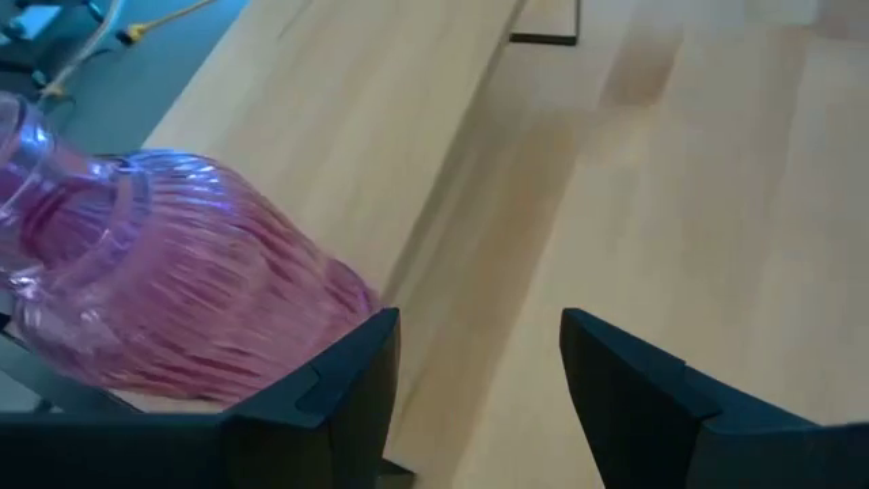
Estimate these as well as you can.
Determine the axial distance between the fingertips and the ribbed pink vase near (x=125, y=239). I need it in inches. Roughly 1.0 in.
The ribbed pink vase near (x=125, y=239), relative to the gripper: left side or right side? My answer: left.
